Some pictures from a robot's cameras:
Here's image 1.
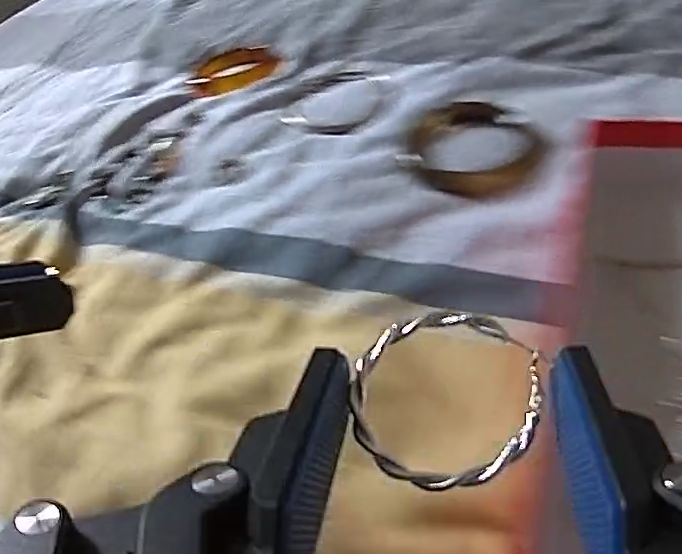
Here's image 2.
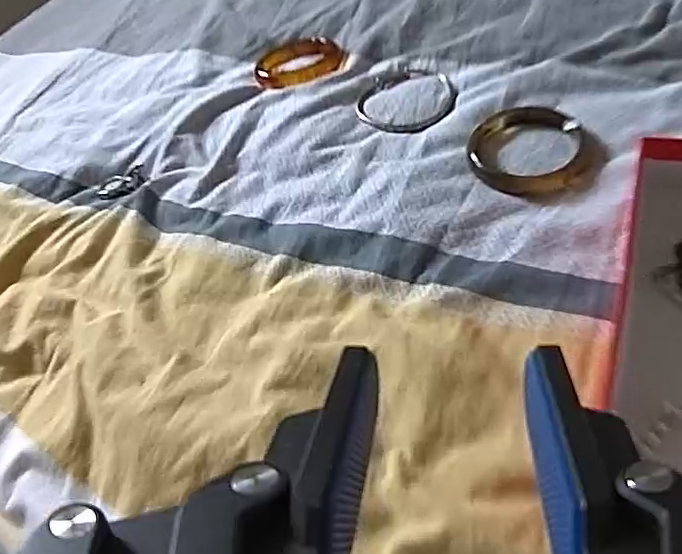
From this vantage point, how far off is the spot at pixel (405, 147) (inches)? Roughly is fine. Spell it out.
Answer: Fifteen inches.
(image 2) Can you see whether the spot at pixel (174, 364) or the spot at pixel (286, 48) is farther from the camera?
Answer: The spot at pixel (286, 48).
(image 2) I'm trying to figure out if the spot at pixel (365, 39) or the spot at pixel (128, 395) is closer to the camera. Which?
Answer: The spot at pixel (128, 395).
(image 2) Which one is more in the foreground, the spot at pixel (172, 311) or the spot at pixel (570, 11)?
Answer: The spot at pixel (172, 311).
